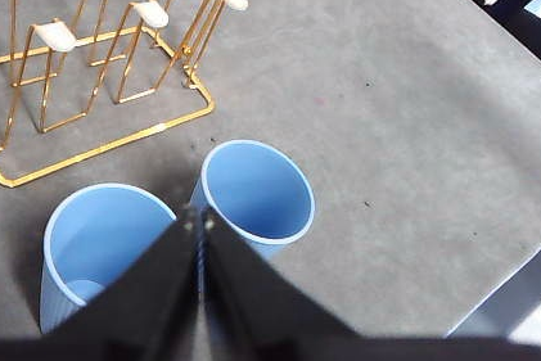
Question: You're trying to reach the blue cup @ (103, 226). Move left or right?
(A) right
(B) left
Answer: B

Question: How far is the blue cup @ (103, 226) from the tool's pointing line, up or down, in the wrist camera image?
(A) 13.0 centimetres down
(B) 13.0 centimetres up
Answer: A

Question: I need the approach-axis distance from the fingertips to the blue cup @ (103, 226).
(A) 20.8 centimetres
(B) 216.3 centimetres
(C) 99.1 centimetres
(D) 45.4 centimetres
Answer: A

